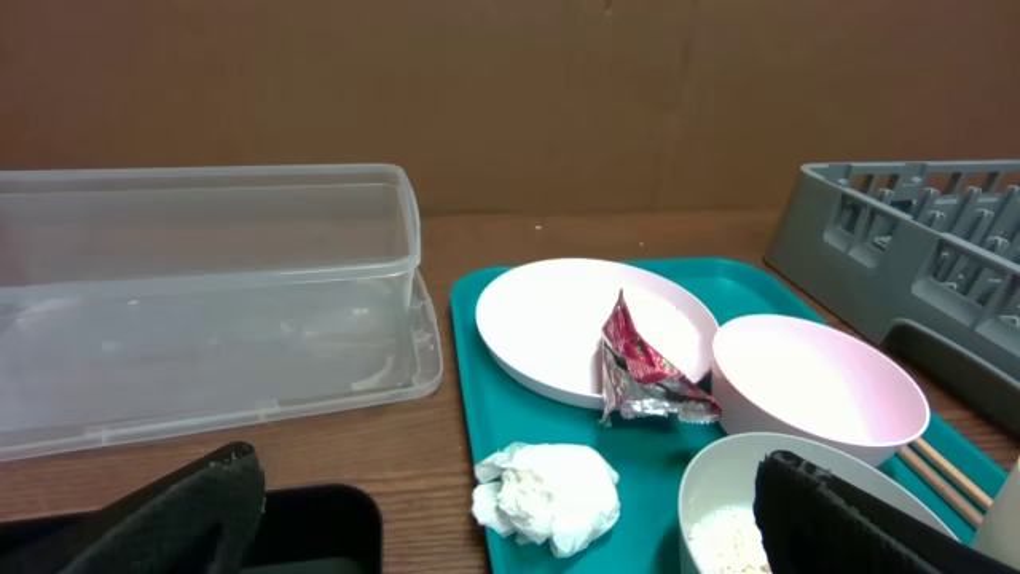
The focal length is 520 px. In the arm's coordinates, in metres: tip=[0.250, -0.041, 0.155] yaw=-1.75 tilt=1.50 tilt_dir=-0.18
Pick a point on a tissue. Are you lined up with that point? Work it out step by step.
Tissue: at (547, 490)
Where the gripper would land if lowered vertically: below the picture
Gap right in the picture ≈ 0.027 m
Gap up in the picture ≈ 0.101 m
Picture right, in the arm's axes = (cos(yaw), sin(yaw)) = (cos(-1.75), sin(-1.75)) = (-0.178, -0.984)
Picture up, in the arm's axes = (-sin(yaw), cos(yaw)) = (0.984, -0.178)
Move = gap right × picture right + gap up × picture up = 0.027 × (-0.178, -0.984) + 0.101 × (0.984, -0.178) = (0.095, -0.045) m
Goal = tip + move = (0.250, -0.041) + (0.095, -0.045) = (0.345, -0.086) m
Distance to move = √(0.095² + (-0.045)²) = 0.105 m
Lined up (within 0.02 m)? 0.105 ≥ 0.02, so no
